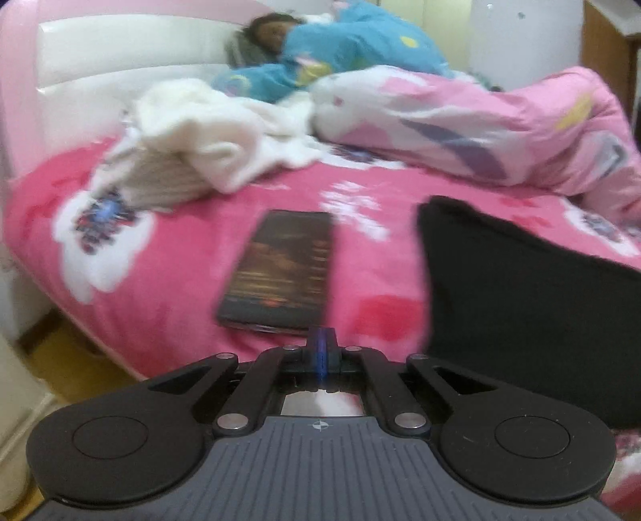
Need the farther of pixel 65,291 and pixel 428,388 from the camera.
I think pixel 65,291.
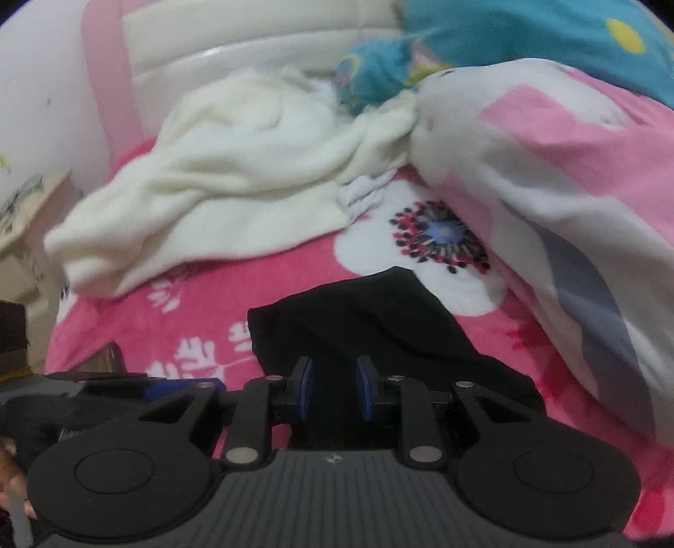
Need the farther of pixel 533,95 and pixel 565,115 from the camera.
I think pixel 533,95.
